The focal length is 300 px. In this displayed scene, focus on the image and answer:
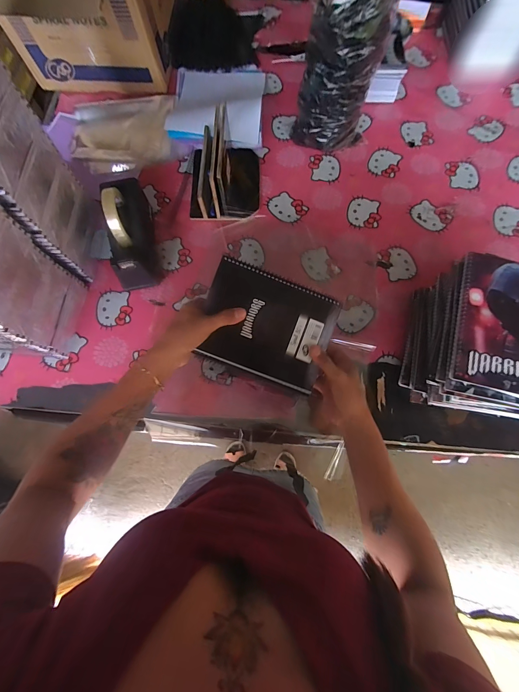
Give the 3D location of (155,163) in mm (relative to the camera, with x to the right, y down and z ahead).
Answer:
(-259, -455, 757)

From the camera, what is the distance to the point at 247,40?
88.0cm

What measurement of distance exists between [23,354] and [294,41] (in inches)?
43.35

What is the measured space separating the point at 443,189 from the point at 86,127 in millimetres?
928

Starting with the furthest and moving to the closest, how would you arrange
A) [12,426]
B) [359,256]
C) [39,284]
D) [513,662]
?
[12,426] → [513,662] → [359,256] → [39,284]

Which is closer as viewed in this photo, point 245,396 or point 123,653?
point 123,653

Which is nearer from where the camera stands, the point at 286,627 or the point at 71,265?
the point at 286,627

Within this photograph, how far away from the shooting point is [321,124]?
0.674 meters

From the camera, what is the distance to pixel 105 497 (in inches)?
57.00

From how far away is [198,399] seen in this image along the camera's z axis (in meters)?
0.595

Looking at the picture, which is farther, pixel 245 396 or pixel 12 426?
pixel 12 426

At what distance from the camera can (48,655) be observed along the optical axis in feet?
0.557

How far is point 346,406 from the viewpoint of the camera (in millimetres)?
449

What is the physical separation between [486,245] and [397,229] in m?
0.194

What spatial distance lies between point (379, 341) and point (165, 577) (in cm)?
52.5

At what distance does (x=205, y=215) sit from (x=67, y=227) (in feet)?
0.897

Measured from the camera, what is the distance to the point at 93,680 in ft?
0.535

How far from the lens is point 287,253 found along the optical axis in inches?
26.36

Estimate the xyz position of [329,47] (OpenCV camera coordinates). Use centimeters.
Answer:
(12.4, -52.9, 53.9)

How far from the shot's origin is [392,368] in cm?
58.9

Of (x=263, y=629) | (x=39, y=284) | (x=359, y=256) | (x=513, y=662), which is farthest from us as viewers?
(x=513, y=662)

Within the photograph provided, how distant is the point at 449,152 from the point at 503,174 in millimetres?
135

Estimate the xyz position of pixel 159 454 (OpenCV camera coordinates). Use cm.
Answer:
(-46.2, 50.2, 140.2)
